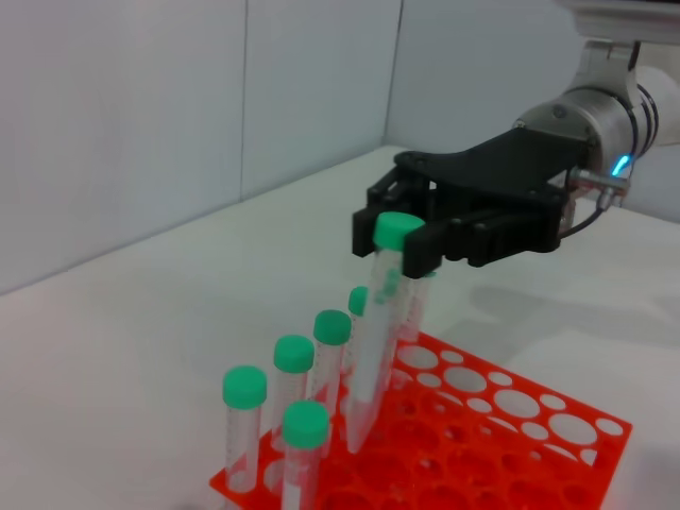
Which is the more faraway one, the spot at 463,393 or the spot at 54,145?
Between the spot at 463,393 and the spot at 54,145, the greater distance from the camera belongs to the spot at 54,145.
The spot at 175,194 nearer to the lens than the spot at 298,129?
yes
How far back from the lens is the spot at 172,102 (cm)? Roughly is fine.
The distance from the camera to the spot at 172,102 is 64 centimeters.
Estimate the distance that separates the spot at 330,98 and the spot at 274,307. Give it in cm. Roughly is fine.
distance from the spot at 330,98 to the spot at 274,307 is roughly 41 centimeters
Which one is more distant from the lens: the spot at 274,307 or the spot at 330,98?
Of the spot at 274,307 and the spot at 330,98, the camera is farther from the spot at 330,98.
